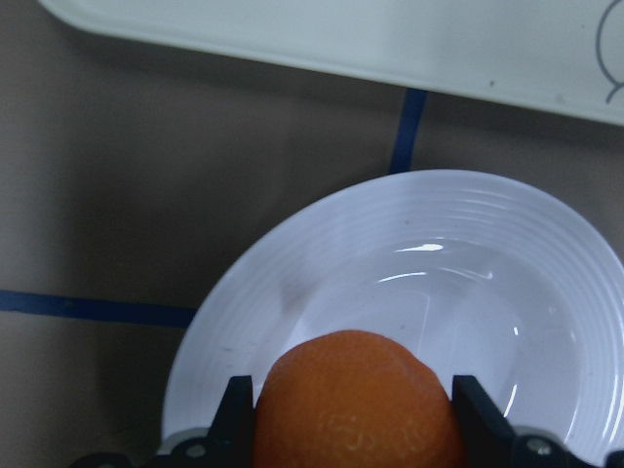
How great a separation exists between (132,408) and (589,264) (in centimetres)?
22.2

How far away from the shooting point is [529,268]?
0.670ft

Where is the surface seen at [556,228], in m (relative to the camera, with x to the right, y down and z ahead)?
(0.104, -0.003, 0.195)

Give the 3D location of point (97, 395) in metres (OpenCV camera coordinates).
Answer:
(-0.103, 0.076, 0.214)

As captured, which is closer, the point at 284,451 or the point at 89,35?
the point at 284,451

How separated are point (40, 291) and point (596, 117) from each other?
0.270 metres

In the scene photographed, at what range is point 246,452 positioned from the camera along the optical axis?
4.26 inches

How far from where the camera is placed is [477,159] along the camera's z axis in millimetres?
216

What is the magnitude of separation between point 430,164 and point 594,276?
0.292 feet

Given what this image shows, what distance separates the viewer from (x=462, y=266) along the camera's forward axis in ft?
0.676

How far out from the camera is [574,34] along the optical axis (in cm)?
20.7

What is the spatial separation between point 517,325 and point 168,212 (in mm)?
176

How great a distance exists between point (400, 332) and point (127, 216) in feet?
0.452

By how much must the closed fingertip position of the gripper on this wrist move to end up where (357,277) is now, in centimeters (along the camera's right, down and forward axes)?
(0.6, -3.9, 3.8)

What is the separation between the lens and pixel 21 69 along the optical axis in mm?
182

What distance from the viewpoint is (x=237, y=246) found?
0.685ft

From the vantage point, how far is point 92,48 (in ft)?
0.602

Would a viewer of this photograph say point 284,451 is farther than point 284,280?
No

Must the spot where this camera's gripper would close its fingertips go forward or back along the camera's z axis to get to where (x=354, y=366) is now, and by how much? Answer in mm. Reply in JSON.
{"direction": "back", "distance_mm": 33}

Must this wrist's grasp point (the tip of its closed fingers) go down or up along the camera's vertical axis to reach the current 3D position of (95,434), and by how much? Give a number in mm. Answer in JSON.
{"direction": "down", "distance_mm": 38}

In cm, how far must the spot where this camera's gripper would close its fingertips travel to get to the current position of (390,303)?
6.4

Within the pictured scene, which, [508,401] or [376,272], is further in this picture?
[508,401]

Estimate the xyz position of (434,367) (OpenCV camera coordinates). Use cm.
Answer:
(6.1, 6.7, 22.9)

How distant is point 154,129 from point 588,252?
0.196 m

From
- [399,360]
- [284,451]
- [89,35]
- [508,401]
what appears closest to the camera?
[284,451]

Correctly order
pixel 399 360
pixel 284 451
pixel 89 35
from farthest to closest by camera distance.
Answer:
pixel 89 35
pixel 399 360
pixel 284 451

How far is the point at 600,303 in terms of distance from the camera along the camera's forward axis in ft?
0.681
